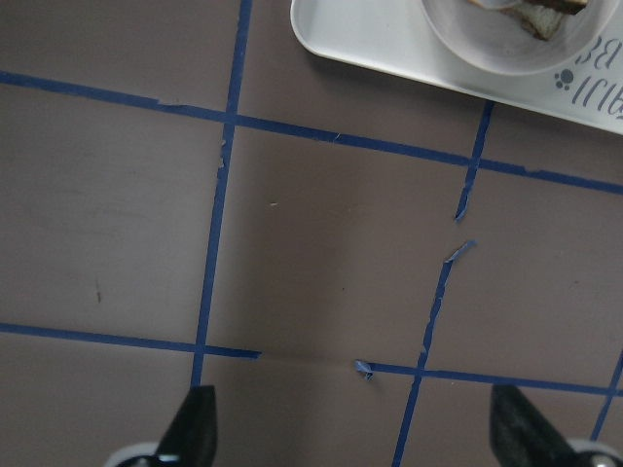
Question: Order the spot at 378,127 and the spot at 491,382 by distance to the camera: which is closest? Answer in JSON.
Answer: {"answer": "spot at 378,127"}

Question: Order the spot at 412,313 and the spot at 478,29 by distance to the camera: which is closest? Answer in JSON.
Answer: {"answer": "spot at 478,29"}

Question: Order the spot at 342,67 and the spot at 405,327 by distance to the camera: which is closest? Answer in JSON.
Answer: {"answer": "spot at 342,67"}

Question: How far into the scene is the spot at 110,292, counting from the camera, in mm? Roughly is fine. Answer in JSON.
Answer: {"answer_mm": 448}

